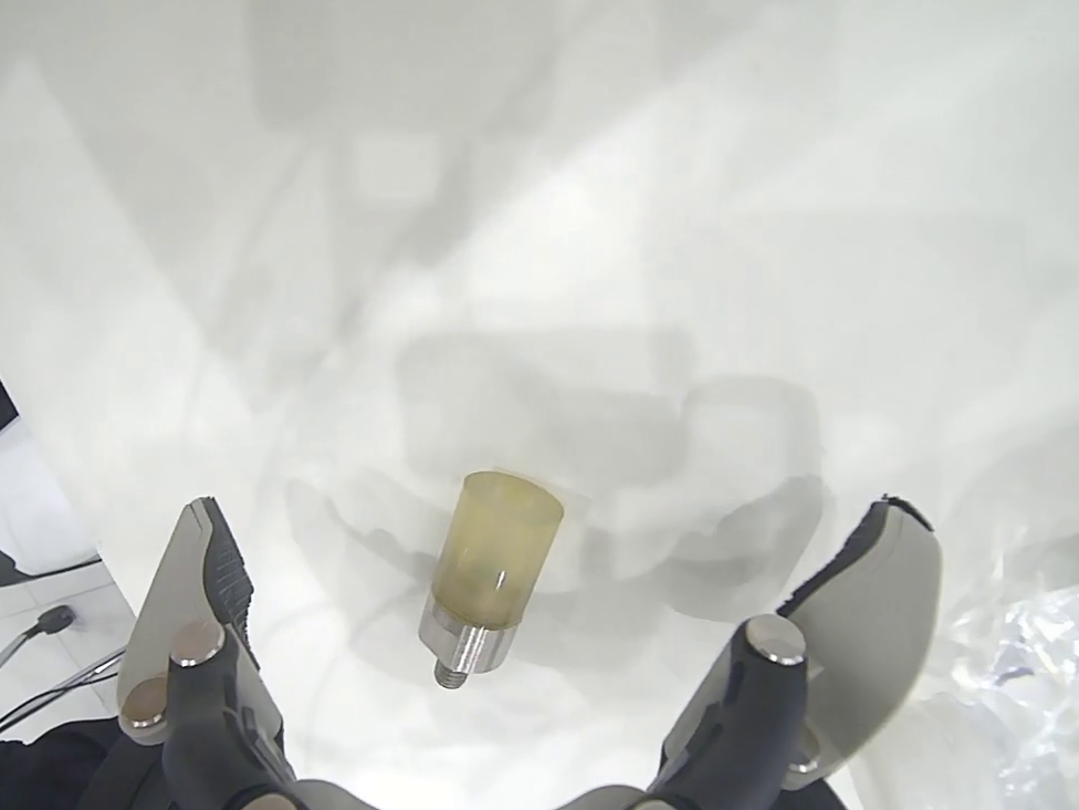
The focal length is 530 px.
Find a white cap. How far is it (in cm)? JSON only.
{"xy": [929, 786], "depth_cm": 10.0}
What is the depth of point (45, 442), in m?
0.177
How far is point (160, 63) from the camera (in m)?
0.126
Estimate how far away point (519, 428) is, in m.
0.138
